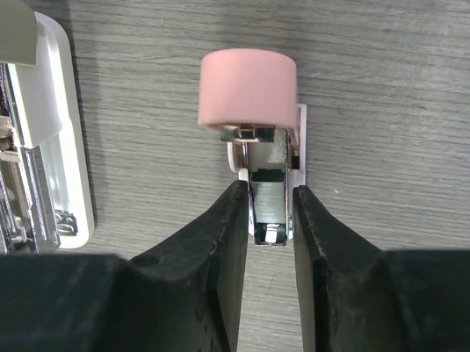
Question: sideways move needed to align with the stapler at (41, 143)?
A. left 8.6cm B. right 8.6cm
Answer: A

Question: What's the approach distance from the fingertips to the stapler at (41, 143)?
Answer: 1.1cm

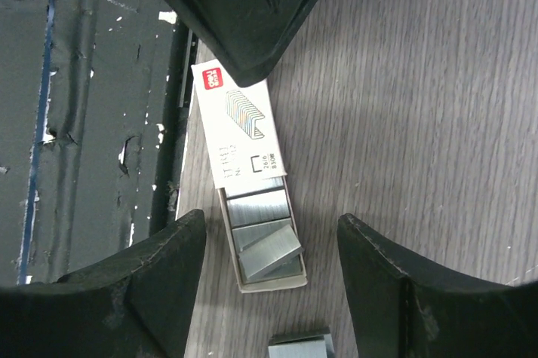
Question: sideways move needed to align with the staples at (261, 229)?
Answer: left 0.4cm

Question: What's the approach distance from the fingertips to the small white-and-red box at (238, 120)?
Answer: 2.5cm

